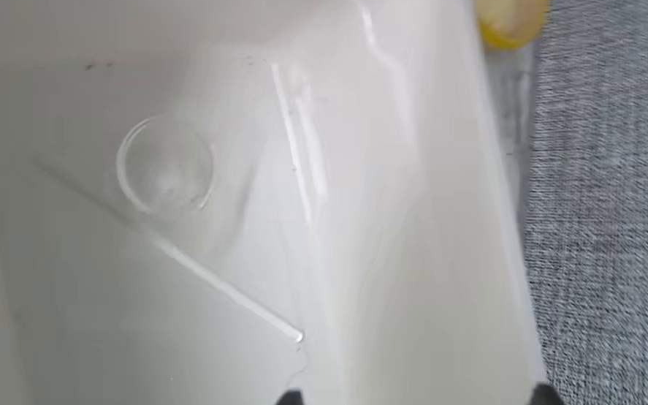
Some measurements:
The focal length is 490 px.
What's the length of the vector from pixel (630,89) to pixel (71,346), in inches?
about 21.9 in
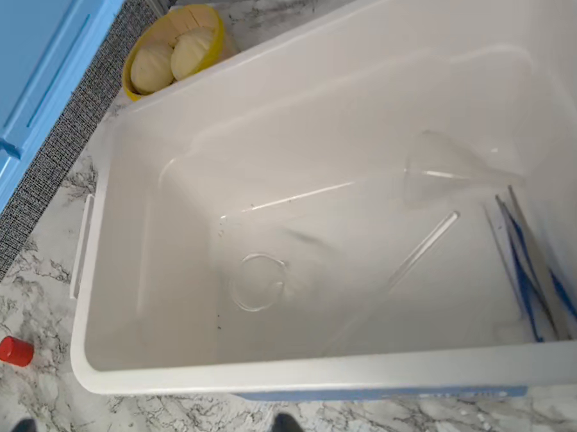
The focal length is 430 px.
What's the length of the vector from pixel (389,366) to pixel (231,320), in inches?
about 9.7 in
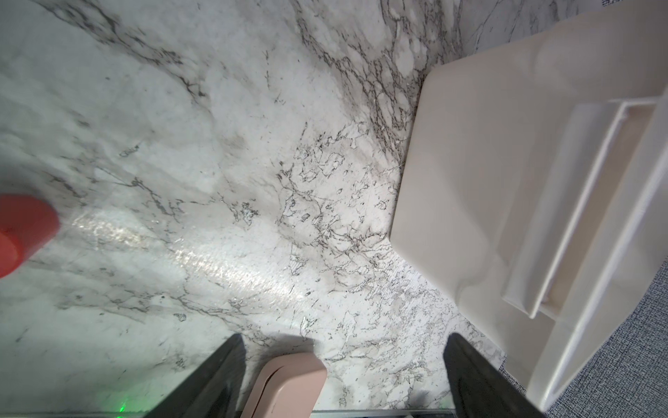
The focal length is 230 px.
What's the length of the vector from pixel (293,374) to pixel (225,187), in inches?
about 6.8 in
